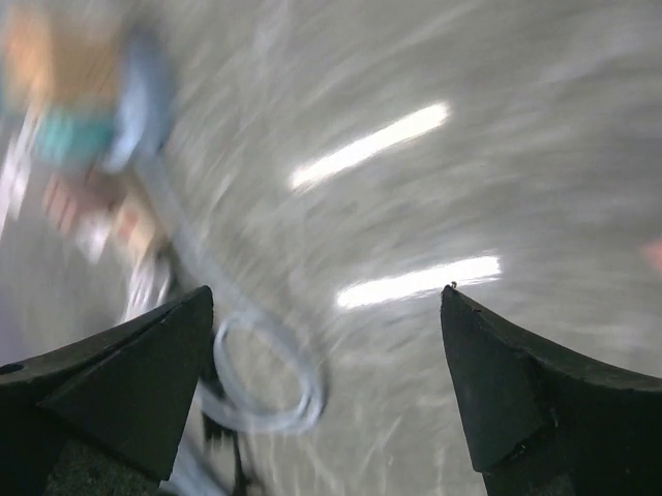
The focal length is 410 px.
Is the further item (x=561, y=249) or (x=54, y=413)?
(x=561, y=249)

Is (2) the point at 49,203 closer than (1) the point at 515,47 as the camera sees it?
No

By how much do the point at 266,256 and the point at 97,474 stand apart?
0.278m

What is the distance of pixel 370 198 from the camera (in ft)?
0.944

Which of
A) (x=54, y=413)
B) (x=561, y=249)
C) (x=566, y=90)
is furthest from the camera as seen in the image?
(x=561, y=249)

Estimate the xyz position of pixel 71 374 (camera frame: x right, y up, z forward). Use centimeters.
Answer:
(-4.9, -2.4, 7.4)

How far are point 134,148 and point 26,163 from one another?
0.090 m

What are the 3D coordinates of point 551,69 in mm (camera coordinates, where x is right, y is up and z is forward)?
(112, 93, 212)

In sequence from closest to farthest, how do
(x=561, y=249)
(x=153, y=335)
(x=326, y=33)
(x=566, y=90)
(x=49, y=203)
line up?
(x=153, y=335) → (x=566, y=90) → (x=561, y=249) → (x=326, y=33) → (x=49, y=203)

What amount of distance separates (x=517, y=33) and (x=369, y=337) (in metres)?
0.229

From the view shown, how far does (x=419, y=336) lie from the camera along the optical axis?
303mm

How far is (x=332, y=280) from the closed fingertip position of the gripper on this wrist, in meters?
0.179

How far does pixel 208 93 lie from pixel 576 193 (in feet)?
0.918

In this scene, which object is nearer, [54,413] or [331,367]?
[54,413]

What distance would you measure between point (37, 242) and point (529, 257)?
0.634 m

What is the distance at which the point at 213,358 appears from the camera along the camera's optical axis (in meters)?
0.430

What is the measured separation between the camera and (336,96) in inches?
10.89

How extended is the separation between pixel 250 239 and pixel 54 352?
10.72 inches

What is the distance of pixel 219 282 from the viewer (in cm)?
39.9

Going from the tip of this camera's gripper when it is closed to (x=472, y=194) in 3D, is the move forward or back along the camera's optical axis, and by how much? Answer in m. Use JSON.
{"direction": "forward", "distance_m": 0.103}

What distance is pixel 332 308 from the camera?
33.7 cm

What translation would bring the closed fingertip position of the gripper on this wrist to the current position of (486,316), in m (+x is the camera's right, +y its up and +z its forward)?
(0.046, -0.001, -0.038)

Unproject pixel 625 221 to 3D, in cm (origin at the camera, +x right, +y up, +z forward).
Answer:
(15.4, 1.3, 21.6)

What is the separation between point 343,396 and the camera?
1.189ft

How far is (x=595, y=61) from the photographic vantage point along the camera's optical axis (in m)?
0.202

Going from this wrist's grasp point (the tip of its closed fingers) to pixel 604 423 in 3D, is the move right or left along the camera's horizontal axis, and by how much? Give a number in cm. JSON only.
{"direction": "right", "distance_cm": 4.1}

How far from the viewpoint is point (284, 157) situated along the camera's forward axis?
1.030 ft
